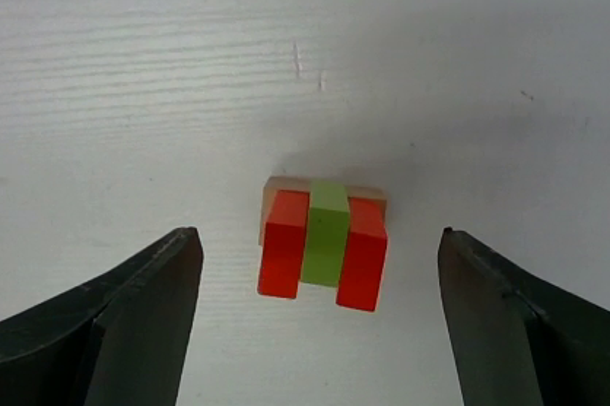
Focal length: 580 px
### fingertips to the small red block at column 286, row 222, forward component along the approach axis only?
About 2.3 centimeters.

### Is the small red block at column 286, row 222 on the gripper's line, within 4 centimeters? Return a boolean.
True

